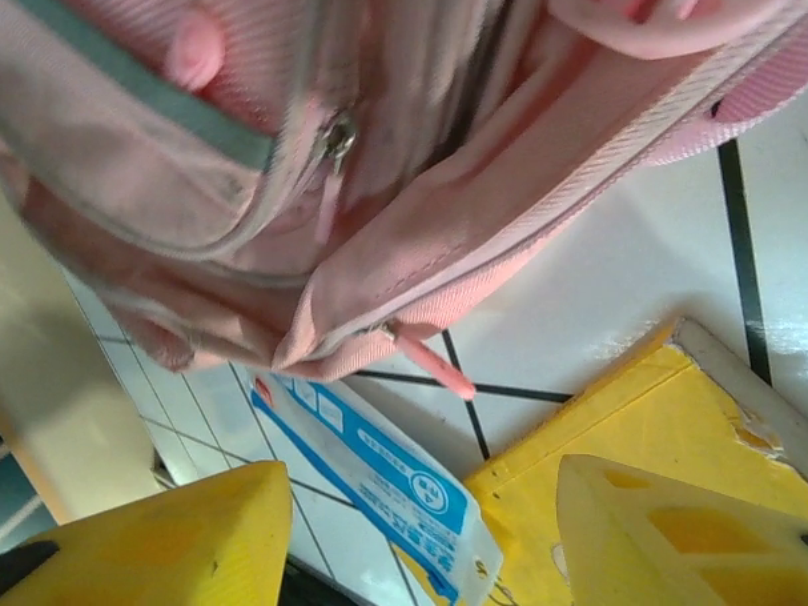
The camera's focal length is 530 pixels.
> On a centred gripper, which side is a bumper pad against the yellow book @ column 683, row 413 least needed, left or right?
left
> The yellow book @ column 683, row 413 should sit in the middle of the final image. Trimming is not allowed, only adding canvas: which side, left or right?
right
